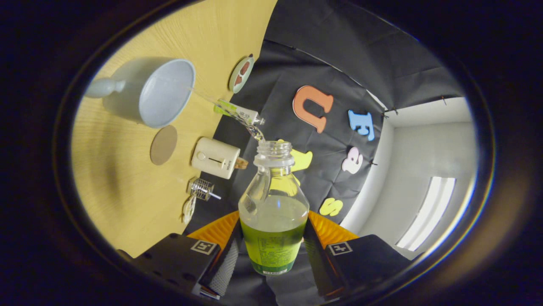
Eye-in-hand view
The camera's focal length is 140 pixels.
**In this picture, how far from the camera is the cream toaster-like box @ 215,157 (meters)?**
Approximately 0.474 meters.

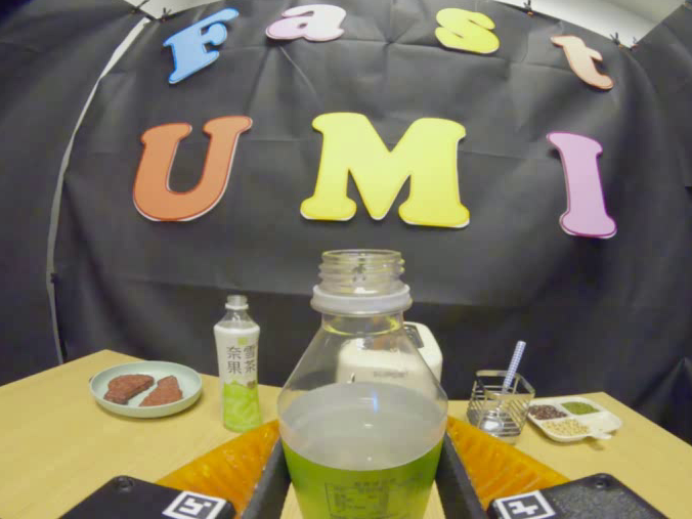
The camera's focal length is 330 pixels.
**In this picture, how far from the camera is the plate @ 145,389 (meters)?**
Approximately 0.445 meters.

